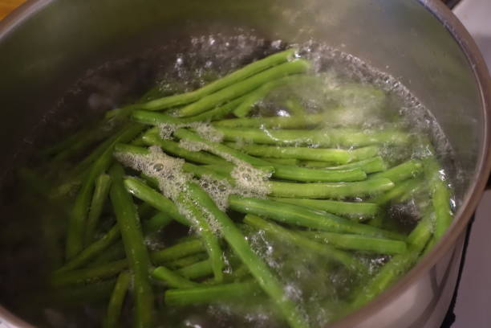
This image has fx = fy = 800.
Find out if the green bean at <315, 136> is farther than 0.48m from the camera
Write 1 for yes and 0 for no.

0

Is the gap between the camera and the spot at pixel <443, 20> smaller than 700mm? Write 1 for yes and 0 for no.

1

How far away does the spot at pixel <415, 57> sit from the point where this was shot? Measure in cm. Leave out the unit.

39.2

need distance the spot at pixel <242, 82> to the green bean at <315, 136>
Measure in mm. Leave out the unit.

50

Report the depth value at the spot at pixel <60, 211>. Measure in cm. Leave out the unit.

36.5

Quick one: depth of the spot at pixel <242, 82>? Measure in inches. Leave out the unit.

15.7

